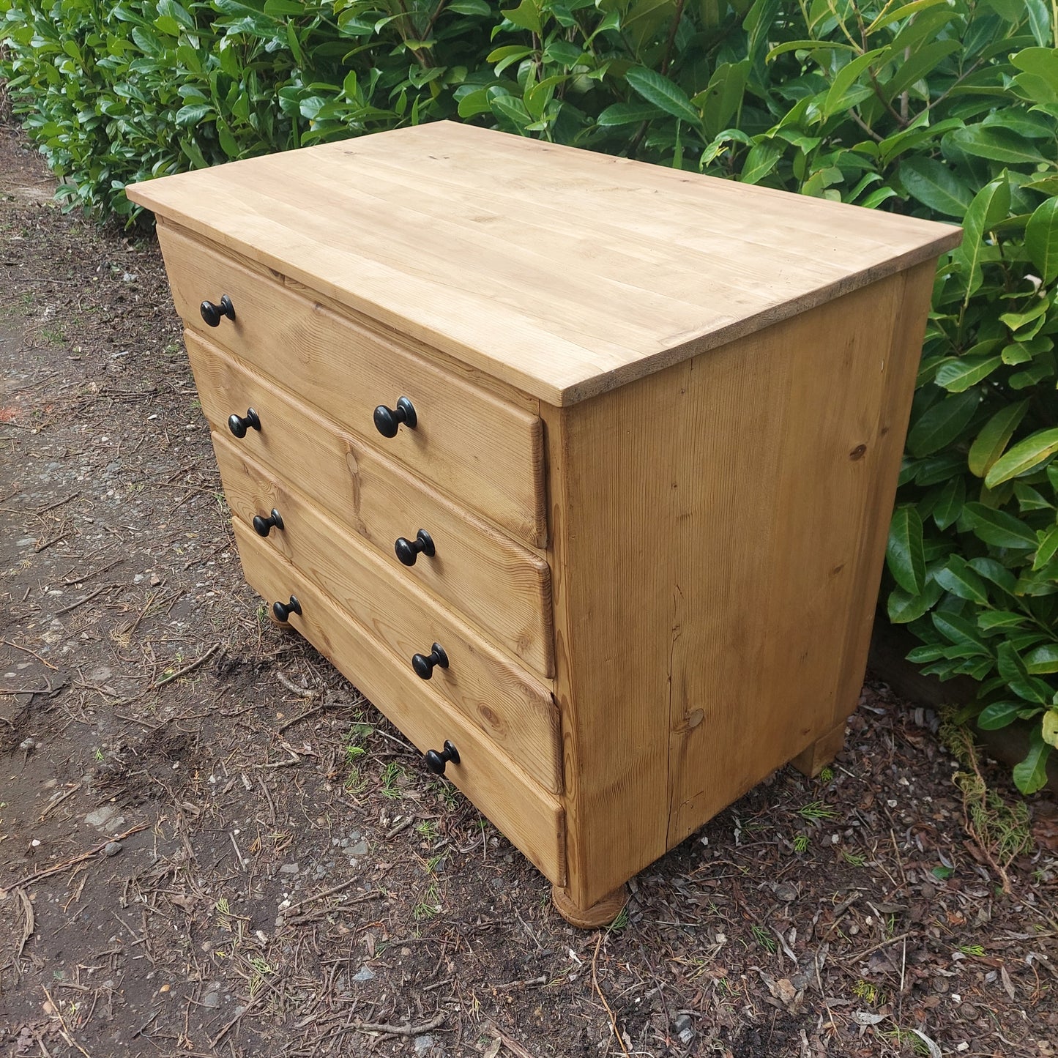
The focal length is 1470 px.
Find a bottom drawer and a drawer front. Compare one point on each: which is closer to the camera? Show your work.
Bottom drawer: pixel (414, 710), depth ≈ 224.3 cm
Drawer front: pixel (371, 379), depth ≈ 188.2 cm
Compare the depths: 188.2 < 224.3
Answer: drawer front
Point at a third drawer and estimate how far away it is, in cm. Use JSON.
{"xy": [403, 617], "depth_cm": 211.0}
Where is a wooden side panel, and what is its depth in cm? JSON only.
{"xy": [720, 566], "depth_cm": 186.4}
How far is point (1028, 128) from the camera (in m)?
1.999
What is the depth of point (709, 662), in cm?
194.7
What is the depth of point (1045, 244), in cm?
194.7
